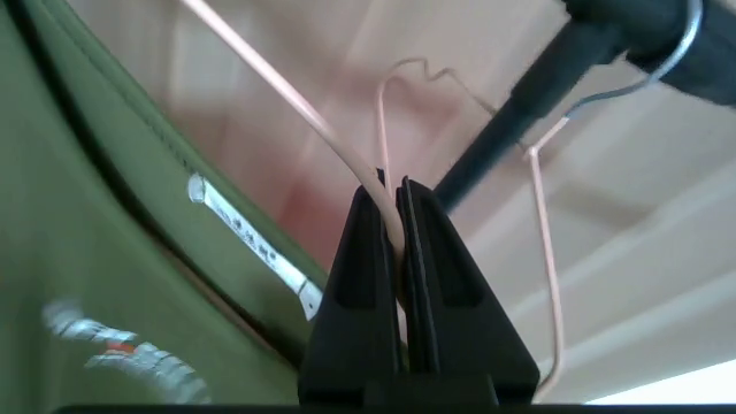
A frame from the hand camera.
The image puts the spot at (618,373) at a depth of 32.3 inches.
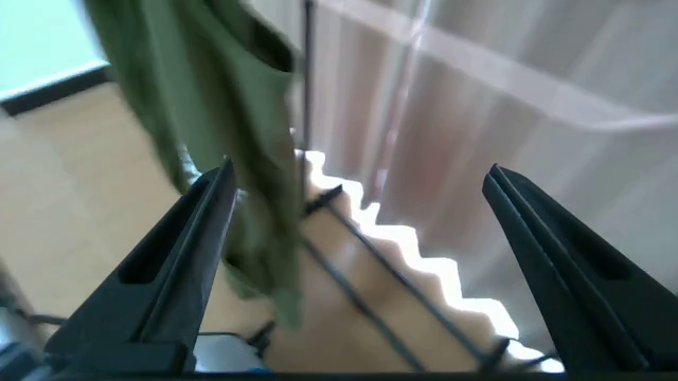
The image puts the spot at (343,270) at a depth of 42.6 inches.
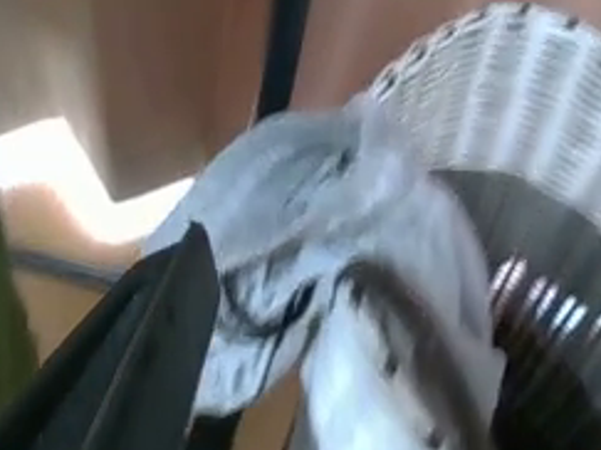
The image puts the spot at (233,241) at a depth of 14.8 inches.
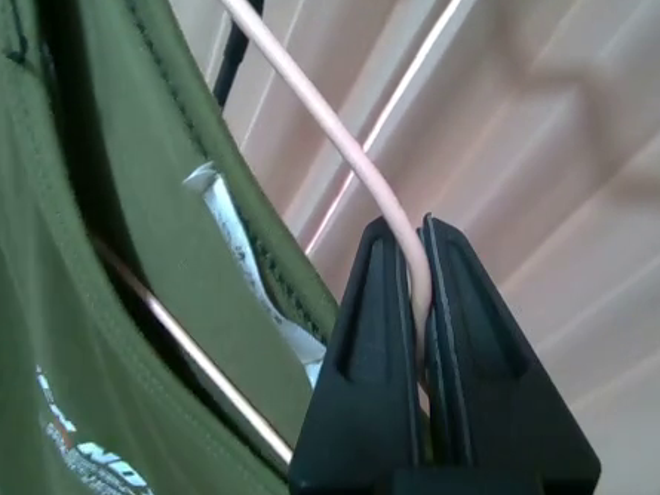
The image puts the spot at (322,24) at a depth of 26.4 inches.
